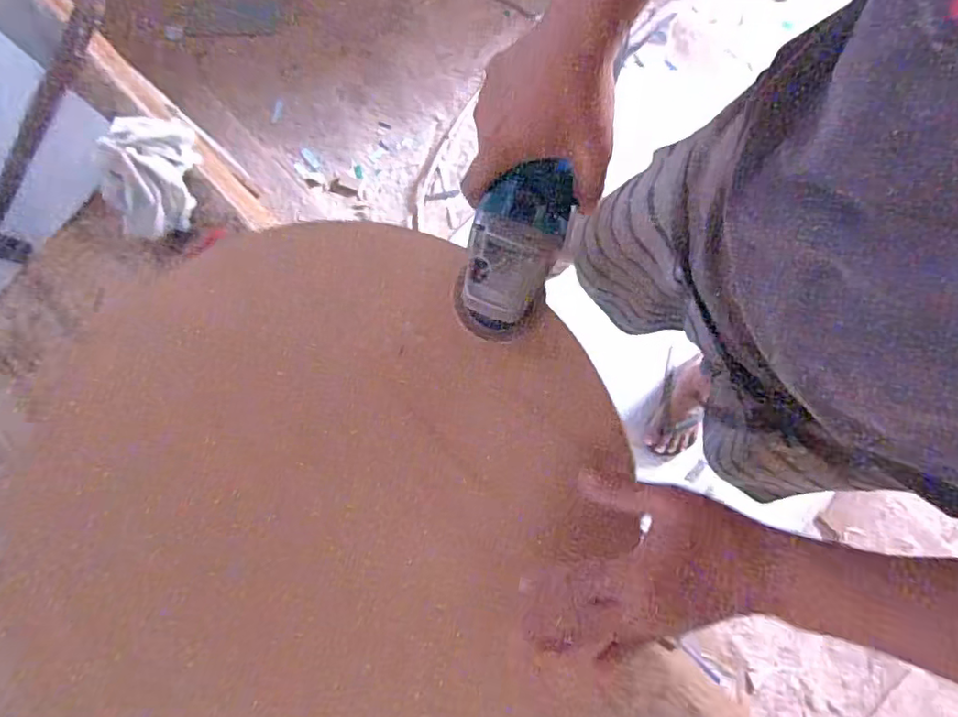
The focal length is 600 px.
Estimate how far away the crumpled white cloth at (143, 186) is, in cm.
55.4
